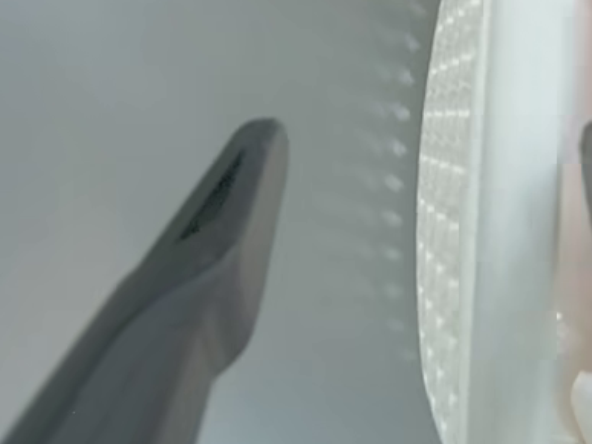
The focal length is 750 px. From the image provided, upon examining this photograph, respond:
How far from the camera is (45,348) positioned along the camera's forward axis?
0.258 metres

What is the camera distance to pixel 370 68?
0.252m

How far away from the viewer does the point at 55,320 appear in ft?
0.843

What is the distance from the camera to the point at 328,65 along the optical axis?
0.251 meters

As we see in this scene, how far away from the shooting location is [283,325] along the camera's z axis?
0.866 ft

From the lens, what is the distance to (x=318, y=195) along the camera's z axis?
25.7cm

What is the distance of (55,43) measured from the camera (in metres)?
0.242

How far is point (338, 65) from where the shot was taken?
252mm
